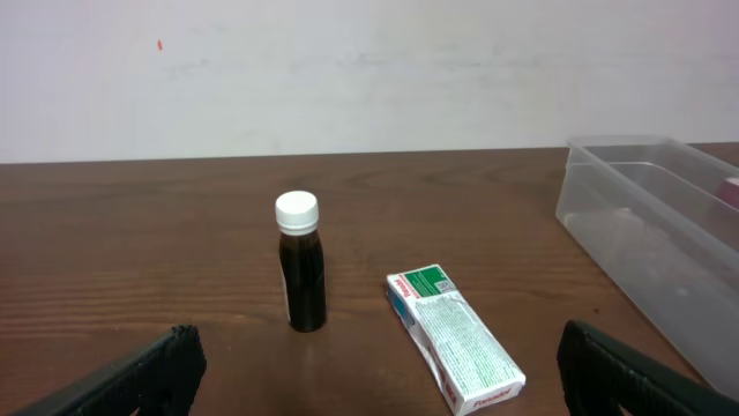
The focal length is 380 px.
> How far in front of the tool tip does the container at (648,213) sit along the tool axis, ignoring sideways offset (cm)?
That'd be 20.7cm.
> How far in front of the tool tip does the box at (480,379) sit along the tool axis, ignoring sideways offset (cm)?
That'd be 9.7cm.
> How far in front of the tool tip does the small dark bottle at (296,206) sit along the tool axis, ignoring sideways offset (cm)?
That'd be 16.2cm.
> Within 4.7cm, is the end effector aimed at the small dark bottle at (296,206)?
no
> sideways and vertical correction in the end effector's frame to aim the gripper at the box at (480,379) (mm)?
Move the gripper 71mm right and 133mm down.
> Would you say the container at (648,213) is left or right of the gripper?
I'm going with right.
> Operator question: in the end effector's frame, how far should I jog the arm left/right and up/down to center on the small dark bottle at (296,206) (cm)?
It's 5.2cm left and 4.0cm down.
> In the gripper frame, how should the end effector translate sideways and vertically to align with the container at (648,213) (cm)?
It's 23.1cm right and 6.8cm down.
